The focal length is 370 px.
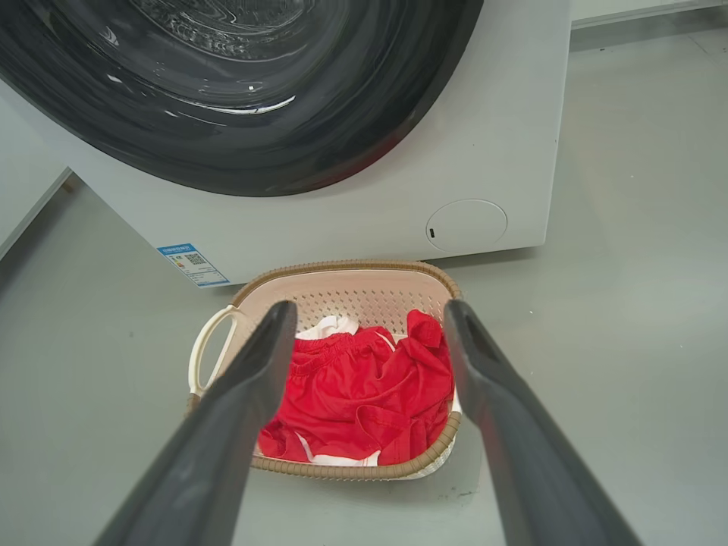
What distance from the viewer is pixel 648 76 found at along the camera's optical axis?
78.3 centimetres

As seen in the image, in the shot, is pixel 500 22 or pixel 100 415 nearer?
pixel 500 22

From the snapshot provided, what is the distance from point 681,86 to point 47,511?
1.37 meters

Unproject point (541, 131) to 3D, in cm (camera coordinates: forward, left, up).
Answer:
(41.3, -19.5, 15.6)

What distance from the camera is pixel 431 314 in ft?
1.54

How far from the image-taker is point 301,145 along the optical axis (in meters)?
0.41

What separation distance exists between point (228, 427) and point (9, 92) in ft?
1.85

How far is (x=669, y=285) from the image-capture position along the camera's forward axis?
18.80 inches

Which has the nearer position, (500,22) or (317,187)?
(500,22)

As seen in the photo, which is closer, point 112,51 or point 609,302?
point 112,51

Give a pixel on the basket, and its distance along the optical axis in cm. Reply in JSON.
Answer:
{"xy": [360, 291], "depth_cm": 48.4}

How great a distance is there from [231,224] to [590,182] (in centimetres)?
59.7

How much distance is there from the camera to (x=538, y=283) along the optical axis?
54.1 cm

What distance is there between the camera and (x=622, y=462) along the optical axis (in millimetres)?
366

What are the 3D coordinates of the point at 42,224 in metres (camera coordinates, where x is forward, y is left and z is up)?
(1.252, 1.044, 0.156)

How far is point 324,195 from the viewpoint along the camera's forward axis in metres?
0.50

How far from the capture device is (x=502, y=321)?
0.52m

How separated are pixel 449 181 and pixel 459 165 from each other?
0.02 metres
